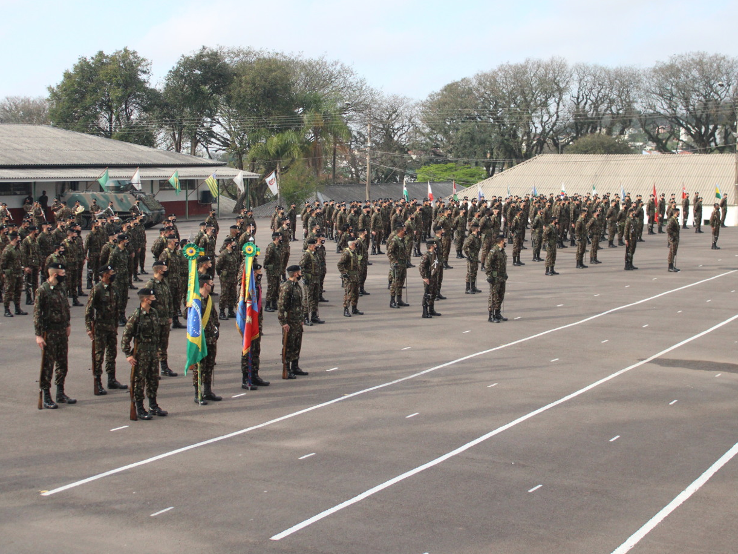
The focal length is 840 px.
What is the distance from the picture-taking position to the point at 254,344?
1170 cm

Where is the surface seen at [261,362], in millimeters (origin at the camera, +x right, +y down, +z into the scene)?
(-1684, 1347, 13196)

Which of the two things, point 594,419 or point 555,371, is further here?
point 555,371

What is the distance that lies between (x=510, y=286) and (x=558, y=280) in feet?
6.51

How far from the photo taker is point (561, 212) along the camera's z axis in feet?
108

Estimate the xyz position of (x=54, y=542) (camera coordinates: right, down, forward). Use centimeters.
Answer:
(-253, 214, 677)

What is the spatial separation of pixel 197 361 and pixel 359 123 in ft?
212

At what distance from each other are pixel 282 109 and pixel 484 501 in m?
53.7

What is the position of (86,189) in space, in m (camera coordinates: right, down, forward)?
(-14.24, -4.42, 42.26)

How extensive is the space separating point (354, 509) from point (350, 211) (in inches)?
899

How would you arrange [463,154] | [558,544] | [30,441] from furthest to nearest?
[463,154] → [30,441] → [558,544]

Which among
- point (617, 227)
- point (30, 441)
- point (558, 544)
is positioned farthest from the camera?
point (617, 227)

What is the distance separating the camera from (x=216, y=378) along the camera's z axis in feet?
40.2

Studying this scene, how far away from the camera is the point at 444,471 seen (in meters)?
8.52

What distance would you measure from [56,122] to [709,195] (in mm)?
42240

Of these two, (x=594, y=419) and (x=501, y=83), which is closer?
(x=594, y=419)

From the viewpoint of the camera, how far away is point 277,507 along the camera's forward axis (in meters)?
7.55

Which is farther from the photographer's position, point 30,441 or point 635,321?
point 635,321

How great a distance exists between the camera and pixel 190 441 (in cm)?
942

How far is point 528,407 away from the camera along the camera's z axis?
35.6ft

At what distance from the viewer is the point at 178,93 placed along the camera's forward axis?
195 feet

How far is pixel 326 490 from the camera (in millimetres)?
7966

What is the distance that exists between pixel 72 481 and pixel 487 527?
13.1 ft
